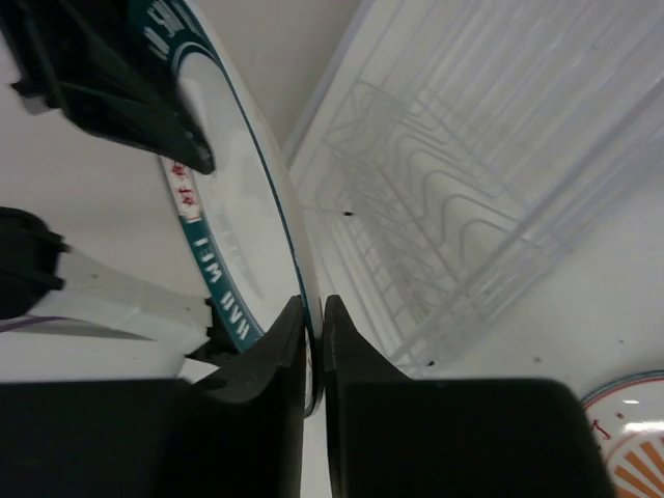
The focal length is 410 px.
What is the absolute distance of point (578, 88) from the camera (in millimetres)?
320

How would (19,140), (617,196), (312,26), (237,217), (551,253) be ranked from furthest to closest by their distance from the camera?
(312,26) → (19,140) → (551,253) → (617,196) → (237,217)

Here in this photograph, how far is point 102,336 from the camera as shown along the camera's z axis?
29.31 inches

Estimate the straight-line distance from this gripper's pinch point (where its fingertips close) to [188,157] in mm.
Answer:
97

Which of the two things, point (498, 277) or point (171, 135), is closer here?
point (171, 135)

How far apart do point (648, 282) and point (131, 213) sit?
75.6 centimetres

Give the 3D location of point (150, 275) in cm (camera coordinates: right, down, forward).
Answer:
(-37.7, 4.8, 84.2)

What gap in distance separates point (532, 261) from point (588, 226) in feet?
0.158

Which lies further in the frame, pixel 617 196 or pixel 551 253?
pixel 551 253

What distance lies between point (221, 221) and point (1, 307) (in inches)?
11.29

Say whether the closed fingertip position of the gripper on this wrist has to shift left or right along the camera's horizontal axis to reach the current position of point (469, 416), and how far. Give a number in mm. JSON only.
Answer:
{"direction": "right", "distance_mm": 16}

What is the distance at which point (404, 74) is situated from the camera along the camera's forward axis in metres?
0.498

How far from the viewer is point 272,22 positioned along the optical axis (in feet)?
2.177

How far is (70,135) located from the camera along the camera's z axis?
24.72 inches

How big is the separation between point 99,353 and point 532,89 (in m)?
0.774

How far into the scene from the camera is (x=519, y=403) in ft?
0.105

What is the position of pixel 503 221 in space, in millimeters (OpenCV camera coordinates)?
(146, -26, 352)

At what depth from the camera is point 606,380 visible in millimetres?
270

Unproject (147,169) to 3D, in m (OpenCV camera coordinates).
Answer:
(-0.326, -0.144, 0.713)

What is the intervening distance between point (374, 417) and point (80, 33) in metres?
0.212

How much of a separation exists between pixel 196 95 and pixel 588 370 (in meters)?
0.297

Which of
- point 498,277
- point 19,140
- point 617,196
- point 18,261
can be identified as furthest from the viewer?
point 19,140

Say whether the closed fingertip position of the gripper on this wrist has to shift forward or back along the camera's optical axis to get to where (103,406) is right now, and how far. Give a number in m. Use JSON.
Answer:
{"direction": "back", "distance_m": 0.117}

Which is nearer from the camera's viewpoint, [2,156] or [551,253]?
[551,253]

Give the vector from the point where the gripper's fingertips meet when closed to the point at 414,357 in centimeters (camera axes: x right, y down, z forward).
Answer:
(8.5, 8.5, 25.7)

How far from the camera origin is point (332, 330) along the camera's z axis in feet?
0.350

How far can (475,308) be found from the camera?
1.182ft
